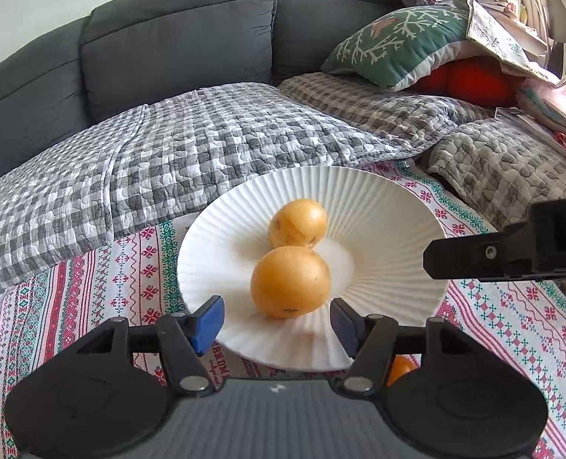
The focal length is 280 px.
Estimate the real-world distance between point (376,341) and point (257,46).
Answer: 798 millimeters
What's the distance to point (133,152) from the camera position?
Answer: 341 millimeters
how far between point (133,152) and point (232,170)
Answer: 160 millimeters
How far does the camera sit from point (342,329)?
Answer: 117 millimeters
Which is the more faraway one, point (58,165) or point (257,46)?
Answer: point (257,46)
